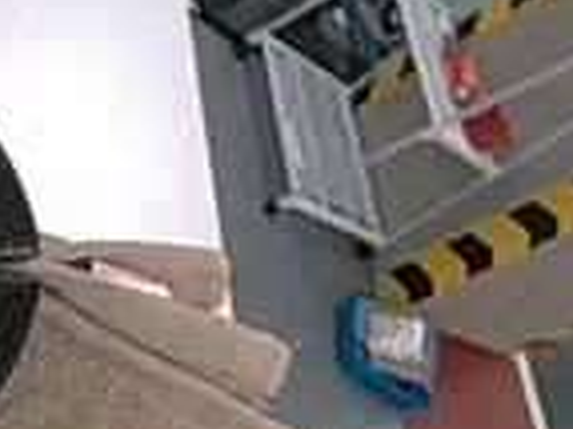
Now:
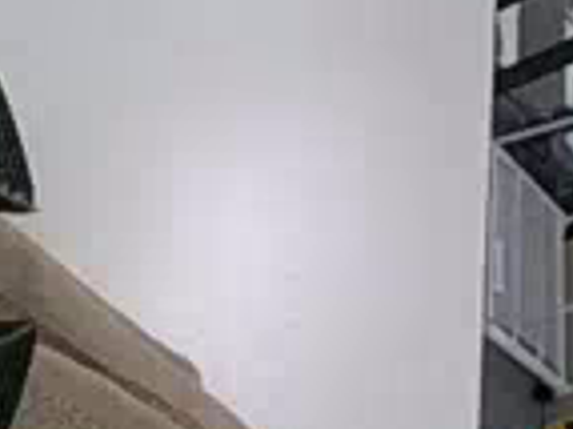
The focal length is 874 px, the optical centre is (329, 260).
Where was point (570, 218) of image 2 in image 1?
[352, 87]
